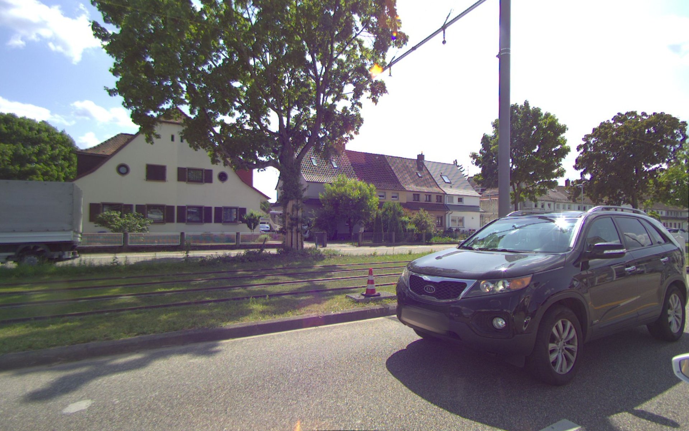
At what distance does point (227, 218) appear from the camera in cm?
2806

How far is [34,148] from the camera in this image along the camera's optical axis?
33.6m

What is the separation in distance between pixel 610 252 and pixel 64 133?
157 ft

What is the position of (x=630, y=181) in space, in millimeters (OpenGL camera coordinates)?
(25711, 3185, -32052)

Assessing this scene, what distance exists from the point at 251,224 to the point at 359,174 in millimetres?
16839

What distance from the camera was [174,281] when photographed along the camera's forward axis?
9.04 meters

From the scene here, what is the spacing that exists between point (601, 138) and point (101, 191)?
4377 cm

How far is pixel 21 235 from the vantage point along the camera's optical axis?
11135mm

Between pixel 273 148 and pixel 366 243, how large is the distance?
448 inches

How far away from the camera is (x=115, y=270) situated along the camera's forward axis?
35.1 feet

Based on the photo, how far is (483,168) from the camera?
79.2 feet

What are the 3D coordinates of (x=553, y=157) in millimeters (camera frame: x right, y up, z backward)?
(14160, 3993, -24265)

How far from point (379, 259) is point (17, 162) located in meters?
37.2

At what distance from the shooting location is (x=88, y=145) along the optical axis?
25.2m

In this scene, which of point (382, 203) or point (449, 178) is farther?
point (449, 178)

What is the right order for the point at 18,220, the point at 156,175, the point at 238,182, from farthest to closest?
the point at 238,182 > the point at 156,175 > the point at 18,220

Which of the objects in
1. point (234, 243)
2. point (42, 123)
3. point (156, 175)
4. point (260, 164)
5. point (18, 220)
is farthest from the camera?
point (42, 123)

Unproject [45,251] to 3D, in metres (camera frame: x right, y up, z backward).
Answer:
(-9.75, -1.05, -11.43)

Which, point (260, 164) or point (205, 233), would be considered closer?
point (260, 164)

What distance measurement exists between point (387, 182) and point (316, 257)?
93.2 ft

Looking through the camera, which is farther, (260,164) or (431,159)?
(431,159)

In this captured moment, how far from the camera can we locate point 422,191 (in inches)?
1723

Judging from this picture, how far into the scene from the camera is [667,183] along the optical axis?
132ft
